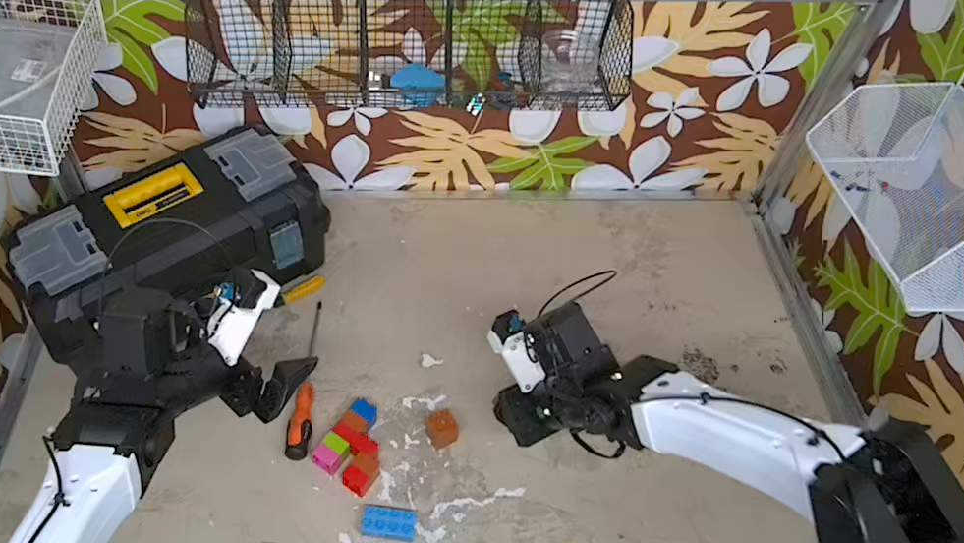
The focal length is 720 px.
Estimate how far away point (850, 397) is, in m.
1.048
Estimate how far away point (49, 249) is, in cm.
91.8
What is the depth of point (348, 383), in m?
1.008
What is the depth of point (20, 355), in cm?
108.7
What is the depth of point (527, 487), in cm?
91.5
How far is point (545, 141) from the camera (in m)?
1.186
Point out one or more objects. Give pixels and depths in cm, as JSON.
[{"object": "red long lego brick", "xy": [359, 441], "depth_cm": 92.3}, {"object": "black wire basket", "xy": [457, 30], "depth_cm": 98.7}, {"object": "blue object in basket", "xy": [420, 85], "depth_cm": 96.1}]
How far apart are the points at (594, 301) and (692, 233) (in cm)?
24.9
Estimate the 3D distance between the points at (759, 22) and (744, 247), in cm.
35.7
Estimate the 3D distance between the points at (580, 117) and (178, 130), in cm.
65.1
